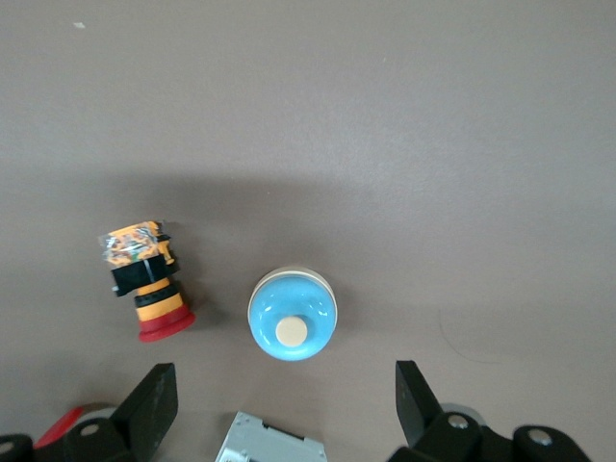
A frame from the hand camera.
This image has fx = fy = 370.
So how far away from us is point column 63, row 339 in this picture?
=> 27.3 cm
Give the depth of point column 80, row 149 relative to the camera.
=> 25.3 cm
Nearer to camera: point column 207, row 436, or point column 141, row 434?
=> point column 141, row 434
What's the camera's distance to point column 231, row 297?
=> 27.1 cm
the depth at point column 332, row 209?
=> 26.3 cm
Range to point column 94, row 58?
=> 24.5 cm
